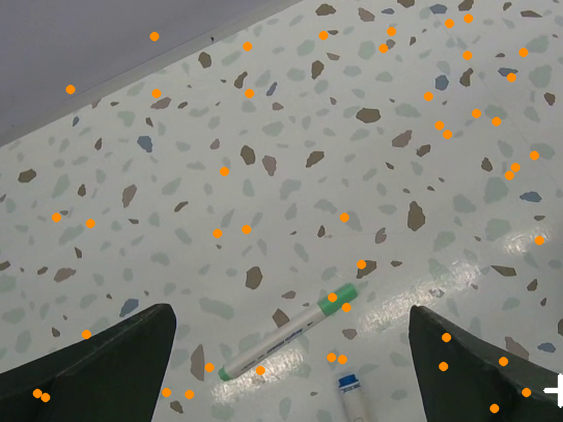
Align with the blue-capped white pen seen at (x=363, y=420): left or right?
The answer is right.
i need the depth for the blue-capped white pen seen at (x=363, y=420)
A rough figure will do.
0.28 m, roughly.
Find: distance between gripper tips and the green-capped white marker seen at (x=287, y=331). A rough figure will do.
About 0.17 m straight-line.
